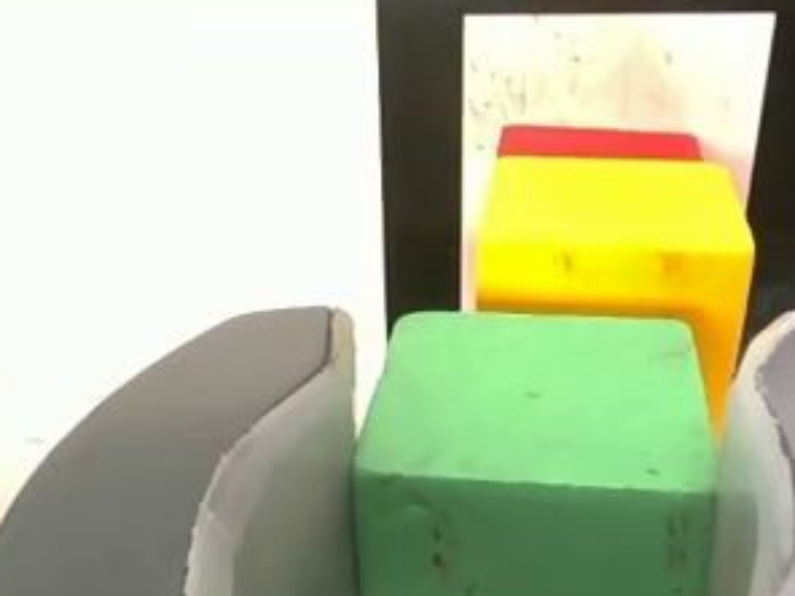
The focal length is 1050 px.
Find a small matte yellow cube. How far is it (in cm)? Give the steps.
Pixel: (602, 240)
Edge pixels: (480, 258), (745, 302)
Span in pixels = sqrt((745 - 480)^2 + (302 - 258)^2) = 269 px
Physical span: about 3.9 cm
Distance from the camera = focal length * physical span / span in pixels = 1050 * 3.9 / 269 = 15.2 cm
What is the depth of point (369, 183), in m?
0.24
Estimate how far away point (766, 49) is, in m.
0.21
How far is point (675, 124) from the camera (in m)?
0.22
